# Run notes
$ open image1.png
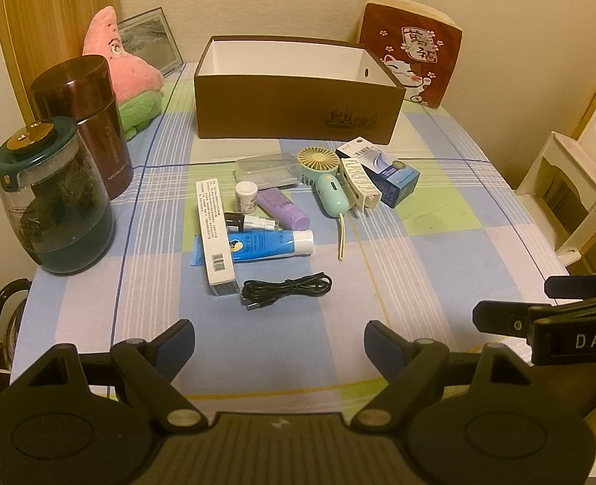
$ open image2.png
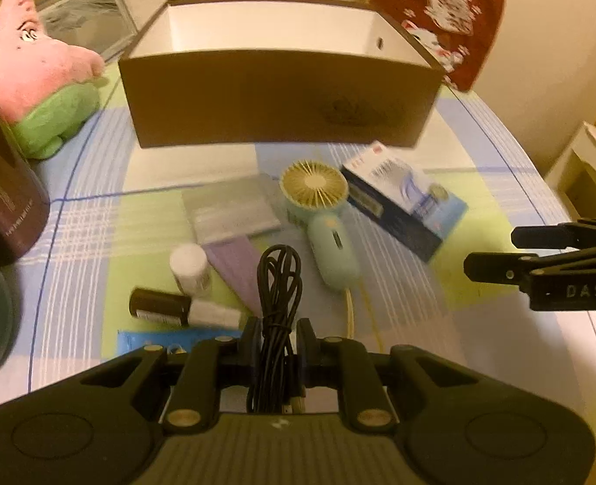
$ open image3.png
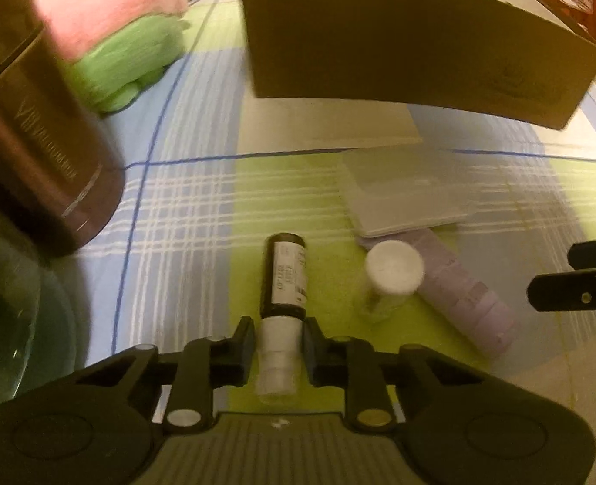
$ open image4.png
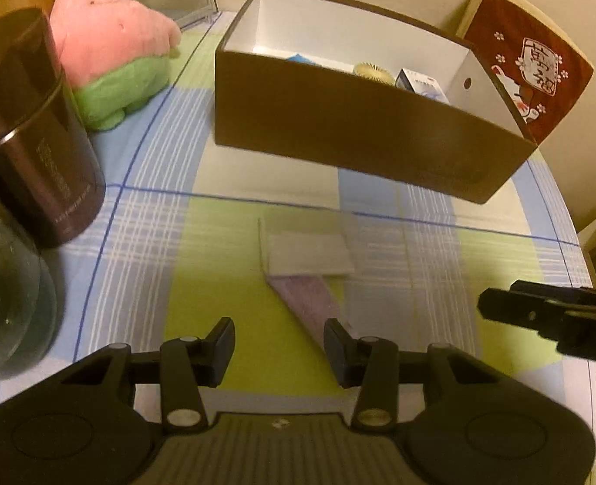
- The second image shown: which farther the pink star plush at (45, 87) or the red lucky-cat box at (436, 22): the red lucky-cat box
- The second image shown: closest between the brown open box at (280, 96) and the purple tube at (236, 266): the purple tube
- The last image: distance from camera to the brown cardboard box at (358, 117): 28.2 centimetres
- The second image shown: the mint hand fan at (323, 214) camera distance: 27.5 centimetres
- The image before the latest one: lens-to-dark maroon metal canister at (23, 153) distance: 12.1 centimetres
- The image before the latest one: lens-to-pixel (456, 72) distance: 22.4 centimetres
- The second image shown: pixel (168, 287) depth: 25.0 centimetres
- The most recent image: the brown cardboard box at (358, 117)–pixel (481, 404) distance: 27.0 centimetres
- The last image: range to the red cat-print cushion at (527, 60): 36.9 centimetres
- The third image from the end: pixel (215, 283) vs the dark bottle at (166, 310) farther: pixel (215, 283)
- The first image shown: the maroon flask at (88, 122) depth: 31.0 centimetres
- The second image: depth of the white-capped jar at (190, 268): 21.3 centimetres
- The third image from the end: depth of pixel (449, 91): 50.6 centimetres
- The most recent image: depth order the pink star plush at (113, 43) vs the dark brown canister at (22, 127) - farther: the pink star plush
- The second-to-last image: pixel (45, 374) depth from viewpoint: 11.5 centimetres
